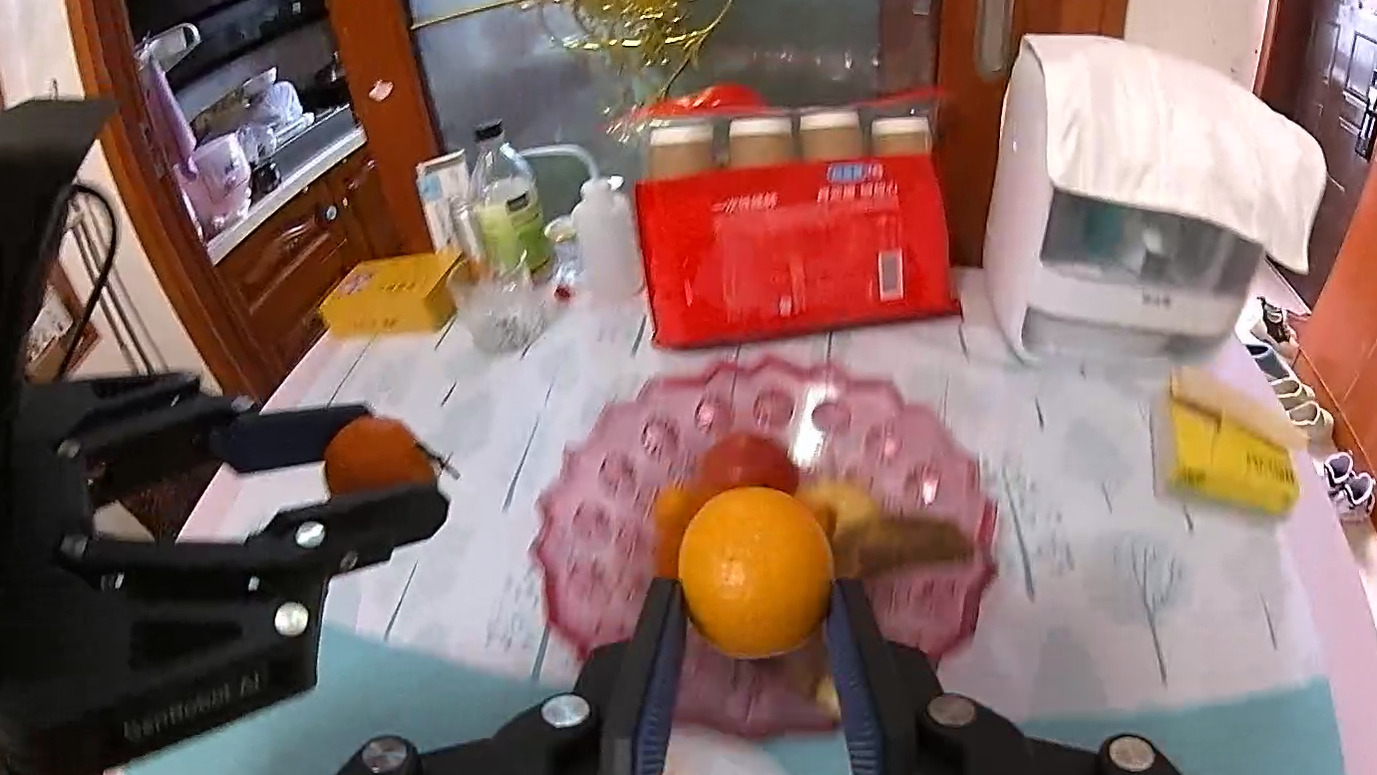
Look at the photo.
Input: Test: the smaller yellow-orange citrus at 755,557 width greater than 60 millimeters?
Output: no
Input: What distance separates the smaller yellow-orange citrus at 755,557 from the red package at 800,245? In mm, please.
Output: 439
